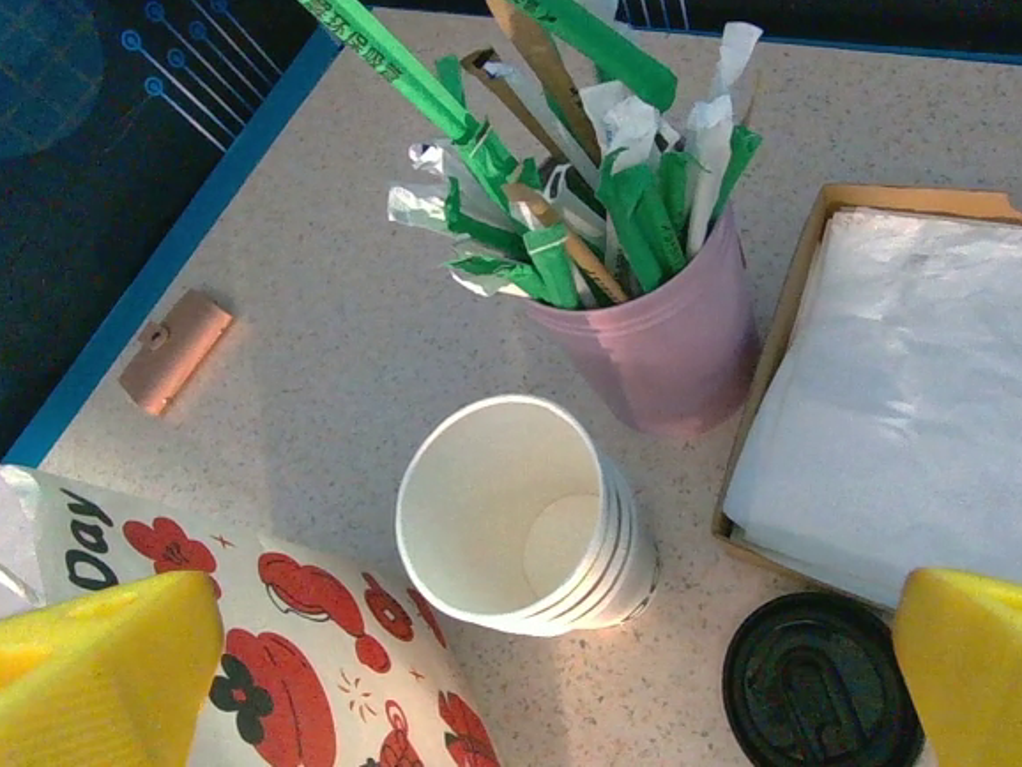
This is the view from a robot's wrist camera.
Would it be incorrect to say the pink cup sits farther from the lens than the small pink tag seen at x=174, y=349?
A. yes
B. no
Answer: A
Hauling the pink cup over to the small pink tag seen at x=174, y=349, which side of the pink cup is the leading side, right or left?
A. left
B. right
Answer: A
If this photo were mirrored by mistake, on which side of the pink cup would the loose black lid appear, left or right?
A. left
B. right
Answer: A
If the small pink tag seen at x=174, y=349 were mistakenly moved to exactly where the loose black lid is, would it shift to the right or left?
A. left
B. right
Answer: B
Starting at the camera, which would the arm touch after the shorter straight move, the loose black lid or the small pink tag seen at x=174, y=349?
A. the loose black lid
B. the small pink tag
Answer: A
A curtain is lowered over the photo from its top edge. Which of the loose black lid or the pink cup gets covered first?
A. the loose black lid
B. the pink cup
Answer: B
